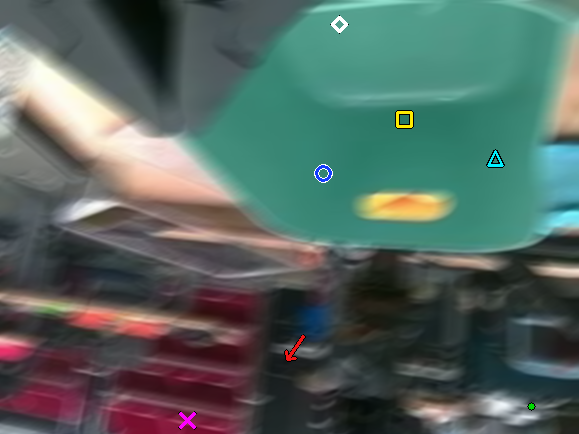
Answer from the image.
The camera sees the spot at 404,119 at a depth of 0.45 meters.
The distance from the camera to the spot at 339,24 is 0.38 meters.
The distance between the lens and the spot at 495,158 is 0.41 meters.
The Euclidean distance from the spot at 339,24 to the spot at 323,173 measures 0.11 meters.
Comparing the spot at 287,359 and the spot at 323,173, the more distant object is the spot at 287,359.
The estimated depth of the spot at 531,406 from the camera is 2.52 meters.
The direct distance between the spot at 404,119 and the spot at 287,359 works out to 0.29 meters.
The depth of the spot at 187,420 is 4.10 meters.
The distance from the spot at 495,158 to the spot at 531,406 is 2.42 meters.
